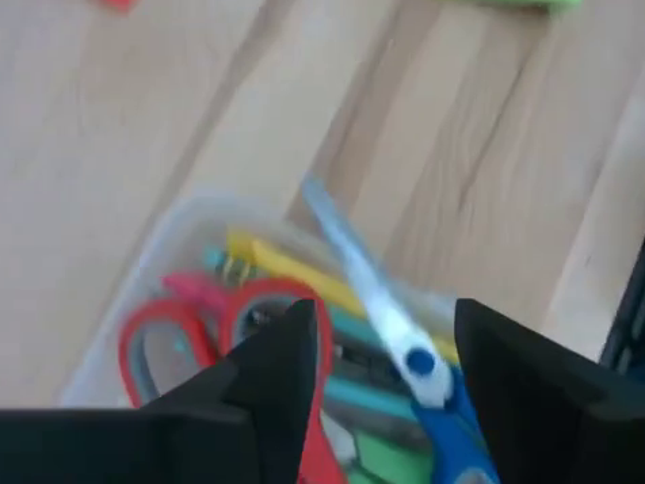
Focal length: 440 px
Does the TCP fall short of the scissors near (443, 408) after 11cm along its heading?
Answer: No.
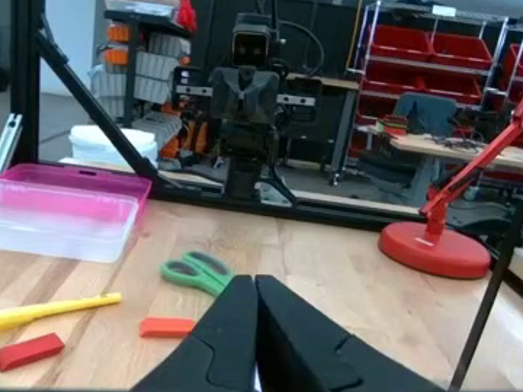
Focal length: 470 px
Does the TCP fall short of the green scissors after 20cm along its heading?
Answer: Yes.
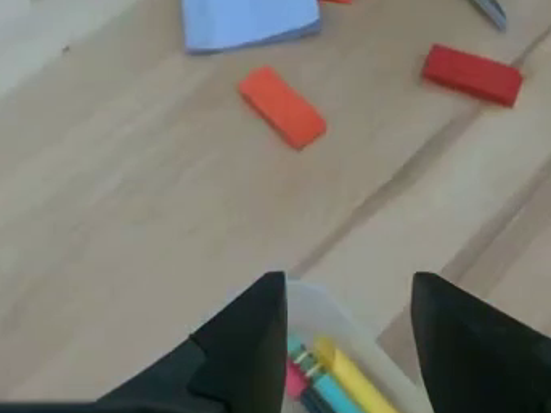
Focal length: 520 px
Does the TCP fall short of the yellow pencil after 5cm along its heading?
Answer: Yes.
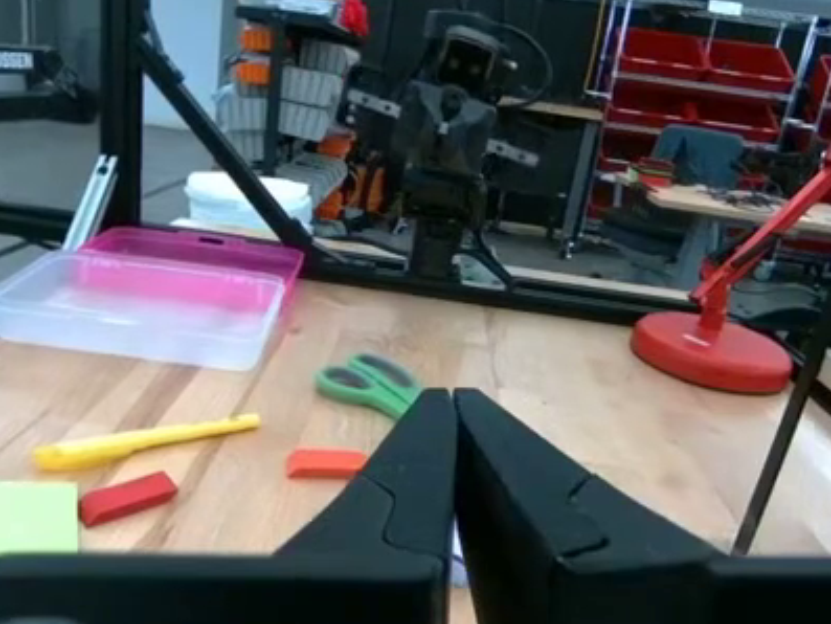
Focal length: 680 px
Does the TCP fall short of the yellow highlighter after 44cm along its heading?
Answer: No.
